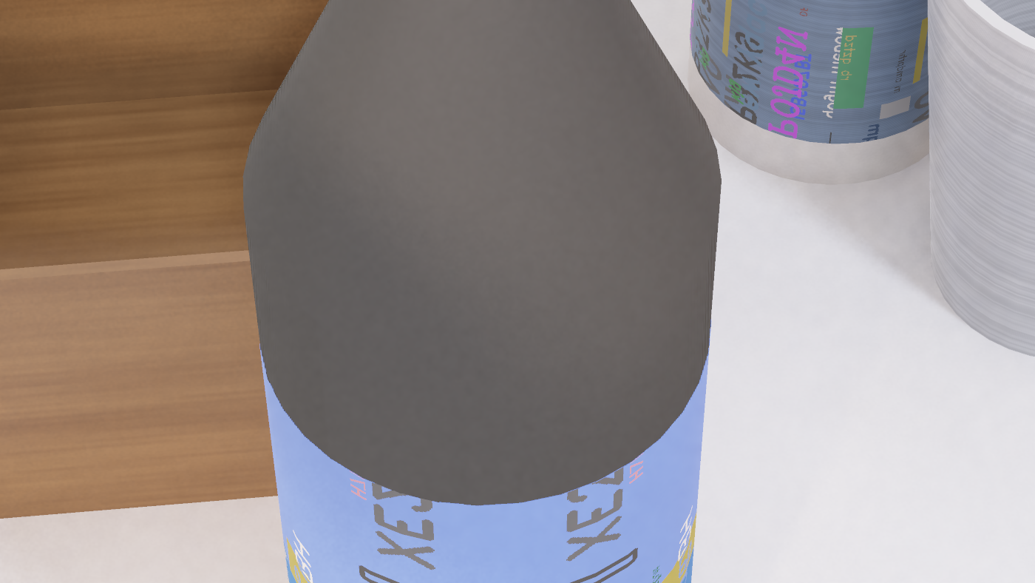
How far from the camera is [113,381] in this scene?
60.5 centimetres

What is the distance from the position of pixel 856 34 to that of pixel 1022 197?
0.210 ft

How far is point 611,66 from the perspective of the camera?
42.0 centimetres

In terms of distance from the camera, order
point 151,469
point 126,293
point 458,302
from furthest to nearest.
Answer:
point 151,469, point 126,293, point 458,302

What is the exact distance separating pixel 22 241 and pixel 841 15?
20.2 cm

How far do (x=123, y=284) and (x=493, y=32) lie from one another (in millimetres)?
194

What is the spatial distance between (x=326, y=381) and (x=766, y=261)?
0.833ft

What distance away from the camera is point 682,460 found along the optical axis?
1.584ft

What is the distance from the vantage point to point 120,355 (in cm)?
59.8

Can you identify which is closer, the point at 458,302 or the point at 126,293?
the point at 458,302

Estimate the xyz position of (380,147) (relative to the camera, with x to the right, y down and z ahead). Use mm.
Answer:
(-20, -21, 419)

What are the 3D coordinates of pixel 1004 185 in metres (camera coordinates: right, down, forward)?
(0.105, -0.023, 0.619)

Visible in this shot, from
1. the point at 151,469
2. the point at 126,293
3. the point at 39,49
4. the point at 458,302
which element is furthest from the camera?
the point at 39,49

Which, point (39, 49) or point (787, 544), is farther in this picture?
point (39, 49)

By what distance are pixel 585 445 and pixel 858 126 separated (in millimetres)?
250

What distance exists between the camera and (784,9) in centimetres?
65.8

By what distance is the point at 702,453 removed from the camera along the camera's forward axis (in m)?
0.649

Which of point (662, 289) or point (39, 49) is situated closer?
point (662, 289)

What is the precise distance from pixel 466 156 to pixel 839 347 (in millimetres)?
269

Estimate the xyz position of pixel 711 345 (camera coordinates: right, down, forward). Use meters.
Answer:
(0.045, 0.013, 0.669)

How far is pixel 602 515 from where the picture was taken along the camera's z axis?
1.544 ft

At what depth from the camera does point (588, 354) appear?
43.5 cm

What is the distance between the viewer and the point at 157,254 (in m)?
0.683
